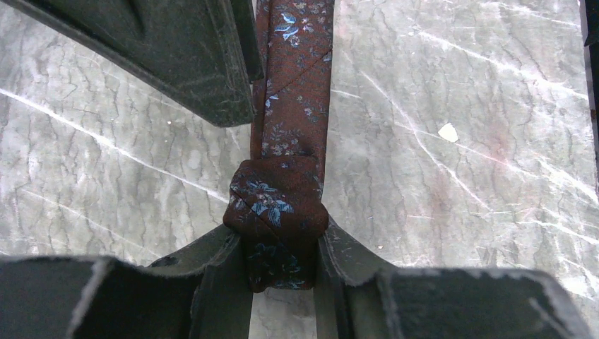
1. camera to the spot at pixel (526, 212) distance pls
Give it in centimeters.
Roughly 15.0 cm from the viewpoint.
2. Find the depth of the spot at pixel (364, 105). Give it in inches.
Roughly 6.4 in.
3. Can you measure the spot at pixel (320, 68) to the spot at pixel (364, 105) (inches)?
Around 1.2 in.
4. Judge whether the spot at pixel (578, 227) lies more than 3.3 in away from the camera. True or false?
true
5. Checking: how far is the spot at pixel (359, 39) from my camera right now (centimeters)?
16.8 cm.
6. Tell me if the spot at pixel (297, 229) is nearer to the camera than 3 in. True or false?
false
